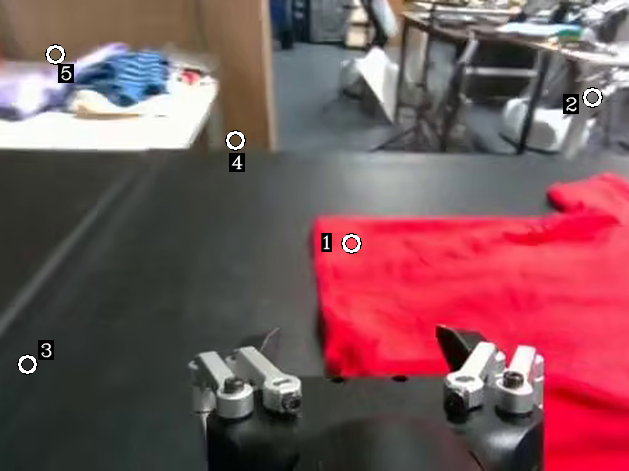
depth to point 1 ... 44.1 cm
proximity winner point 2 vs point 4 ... Point 4
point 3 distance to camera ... 31.7 cm
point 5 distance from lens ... 126.2 cm
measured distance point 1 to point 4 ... 87.0 cm
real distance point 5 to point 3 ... 124.9 cm
